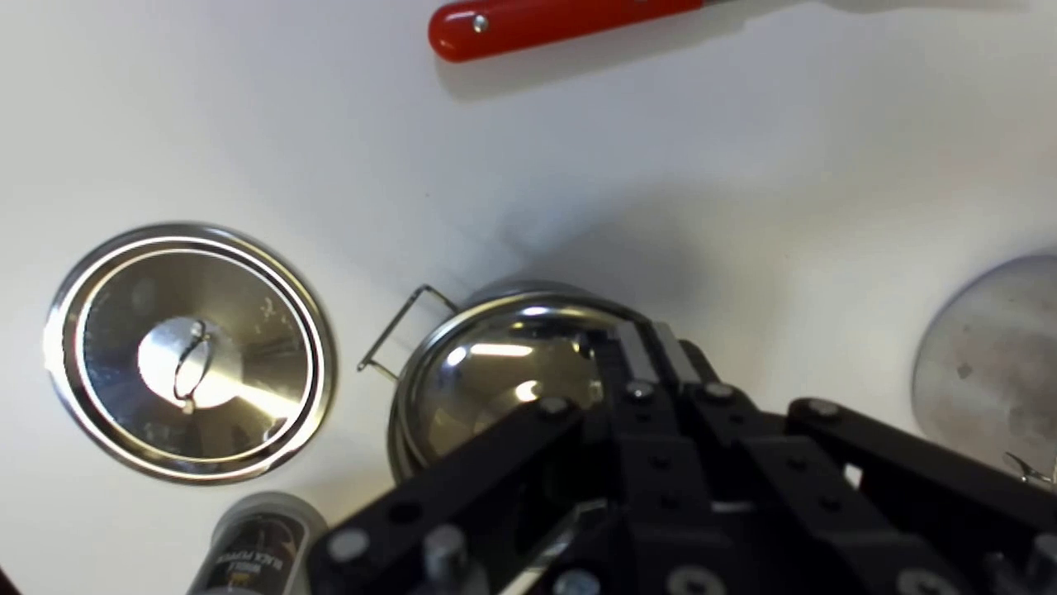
**How far should the jaws open to grab the lid at pixel (188, 349)? Use a full sentence.**
To fit around the lid at pixel (188, 349), the fingers should spread 9.8 cm.

**At what distance from the camera does the lid at pixel (188, 349) appear? Use a full sentence.**
In camera coordinates, the lid at pixel (188, 349) has a depth of 21.7 cm.

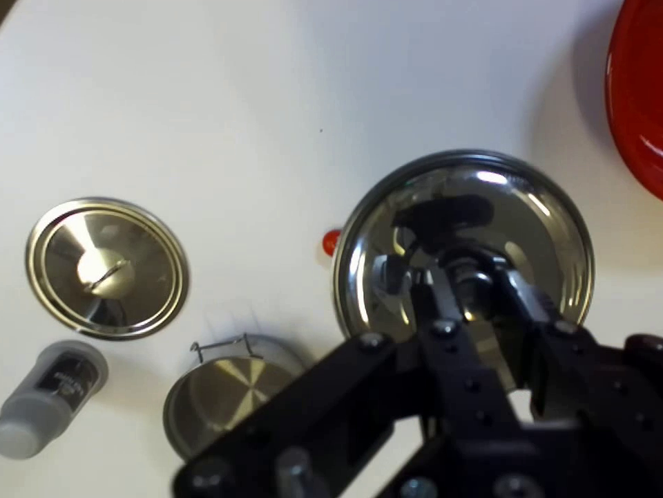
**At what distance from the camera does the lid at pixel (107, 270) appear? Use a full sentence.**
In camera coordinates, the lid at pixel (107, 270) has a depth of 32.2 cm.

